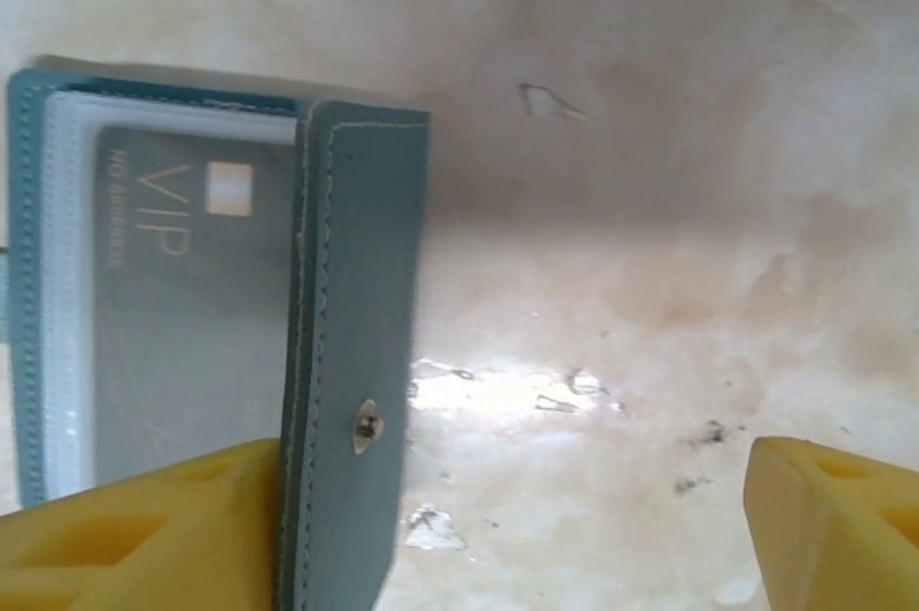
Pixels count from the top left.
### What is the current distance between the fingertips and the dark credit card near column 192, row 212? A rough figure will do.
Roughly 9 centimetres.

